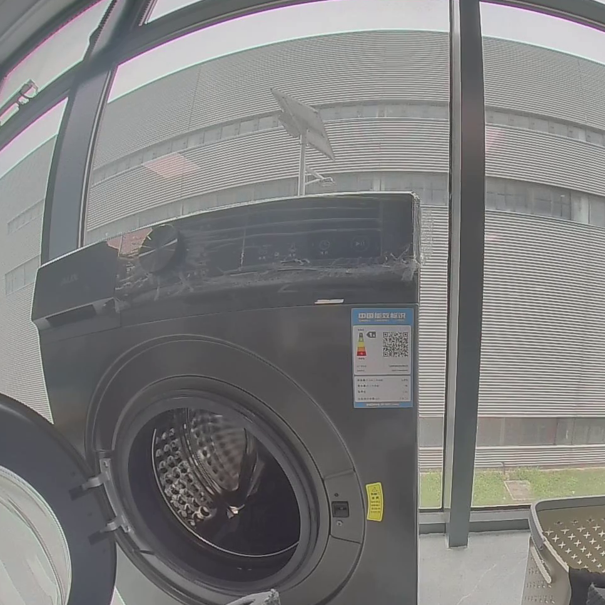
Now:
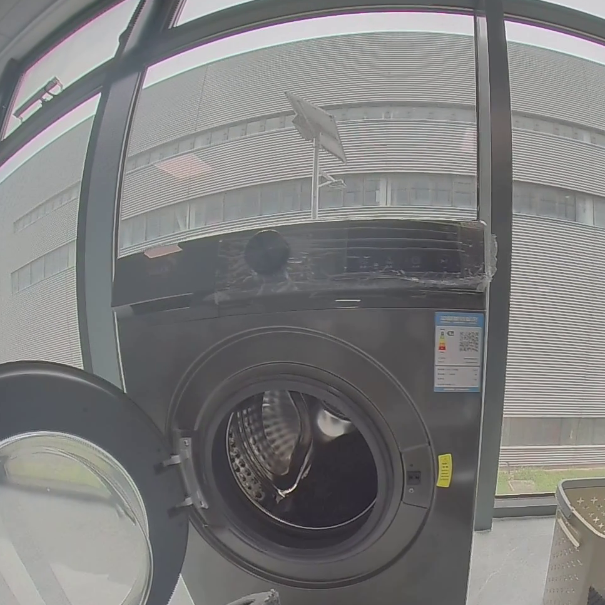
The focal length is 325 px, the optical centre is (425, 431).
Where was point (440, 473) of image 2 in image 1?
[370, 505]
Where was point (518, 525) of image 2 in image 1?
[497, 541]
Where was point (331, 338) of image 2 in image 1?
[233, 346]
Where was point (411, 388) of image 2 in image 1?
[327, 404]
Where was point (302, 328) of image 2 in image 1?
[202, 336]
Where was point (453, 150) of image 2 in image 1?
[422, 135]
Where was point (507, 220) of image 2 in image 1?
[480, 212]
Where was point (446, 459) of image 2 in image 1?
[375, 488]
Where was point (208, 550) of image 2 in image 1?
[140, 576]
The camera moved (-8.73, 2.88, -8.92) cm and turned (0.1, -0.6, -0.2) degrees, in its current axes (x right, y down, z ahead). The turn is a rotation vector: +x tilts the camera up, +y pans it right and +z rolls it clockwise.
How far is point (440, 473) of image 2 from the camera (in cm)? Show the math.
Same point in image 1: (370, 505)
Lens distortion: small
Without the rotation = (370, 505) rotated by (-0.1, 0.6, 0.2) degrees = (373, 505)
Parallax in x = 373 - 440 = -67 px
Pixels from centre = 373 - 425 = -52 px
Depth = (focal length · move right - pixels from centre · move ahead) / parallax = (325 · (-8.73) - (-52) · (-8.92)) / (-67) = (-2837.25 - 463.84) / (-67) = -3301.09 / (-67) = 49.3 cm
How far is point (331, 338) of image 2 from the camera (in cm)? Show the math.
Same point in image 1: (233, 346)
Lens distortion: too large to triangulate
Estimated depth ≈ 42.3 cm
